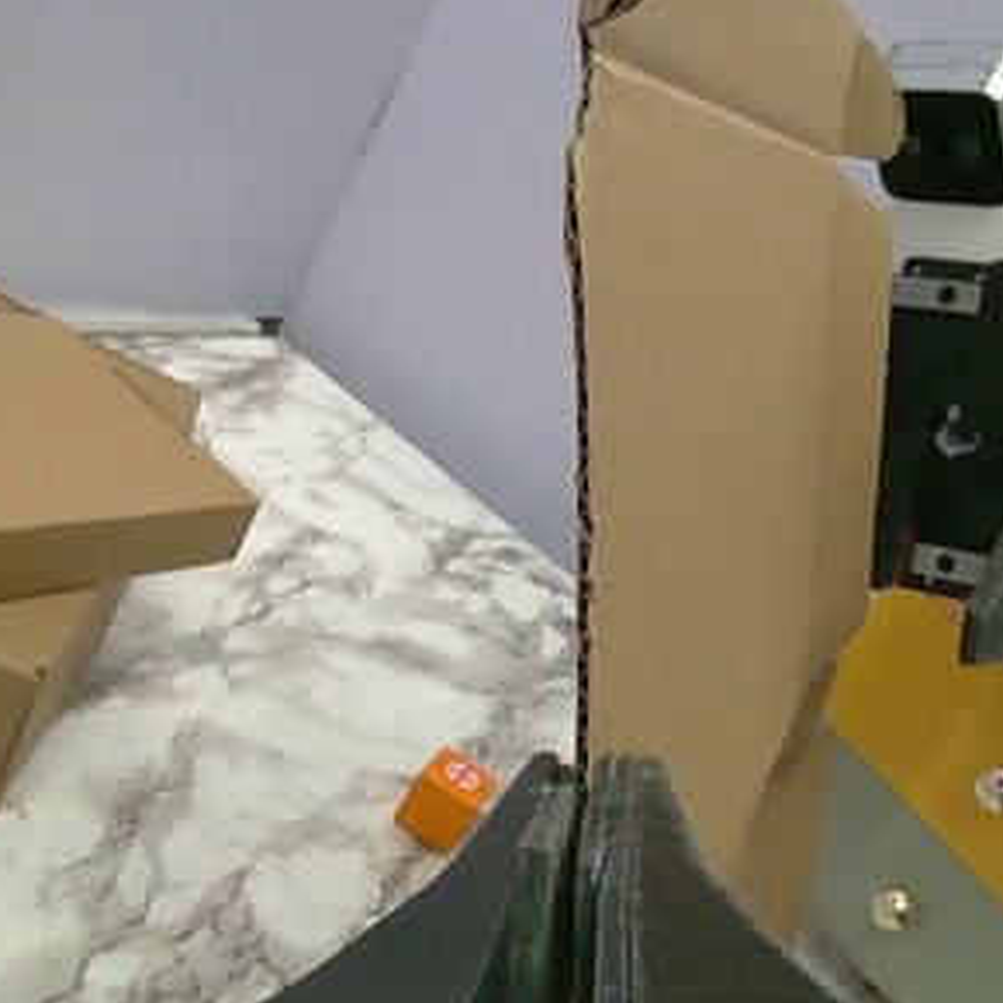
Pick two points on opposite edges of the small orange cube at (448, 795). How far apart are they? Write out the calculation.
Real size ~ 4.3 cm
Opposite edges: (415, 842), (476, 758)
Size in pixels = sqrt((476 - 415)**2 + (842 - 758)**2) = 104 px
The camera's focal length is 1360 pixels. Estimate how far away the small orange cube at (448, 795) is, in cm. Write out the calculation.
Distance from the camera = focal length * real size / size in pixels = 1360 * 4.3 / 104 = 56.2 cm
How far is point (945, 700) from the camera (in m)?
0.621
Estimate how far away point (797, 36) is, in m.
0.203
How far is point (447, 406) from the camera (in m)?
0.953
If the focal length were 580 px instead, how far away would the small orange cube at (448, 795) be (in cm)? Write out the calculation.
Distance from the camera = focal length * real size / size in pixels = 580 * 4.3 / 104 = 24.0 cm
